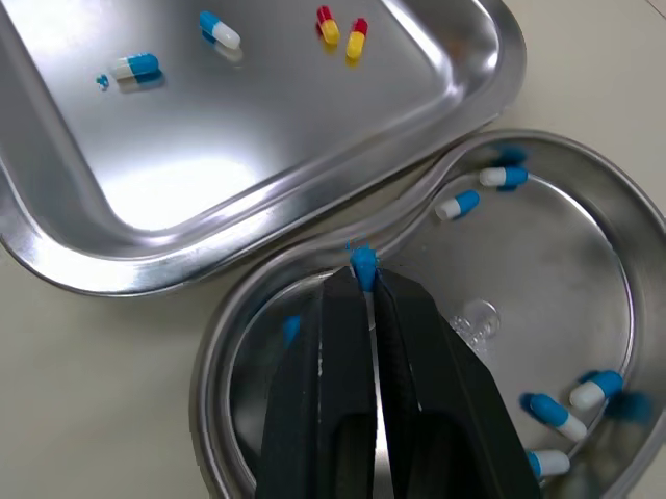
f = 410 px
1. camera to pixel (214, 131) distance pls
Somewhere near 16.9 cm.
2. What's the depth to pixel (20, 230)?
It's roughly 12.3 cm from the lens.
3. How far does pixel (401, 230) lie from the point of view of this shot?
About 15.7 cm.
